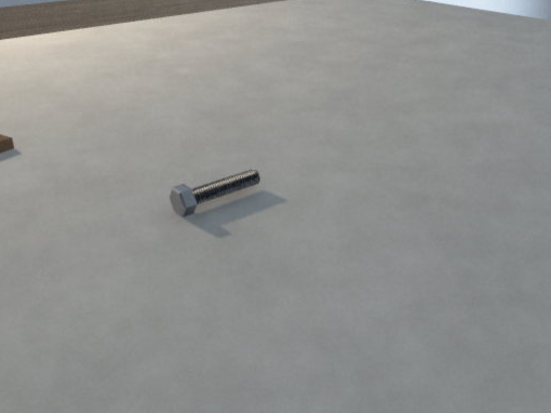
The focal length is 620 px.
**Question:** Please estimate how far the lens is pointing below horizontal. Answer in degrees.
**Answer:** 28 deg

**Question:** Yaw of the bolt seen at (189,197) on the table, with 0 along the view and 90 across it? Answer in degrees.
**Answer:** 52 deg

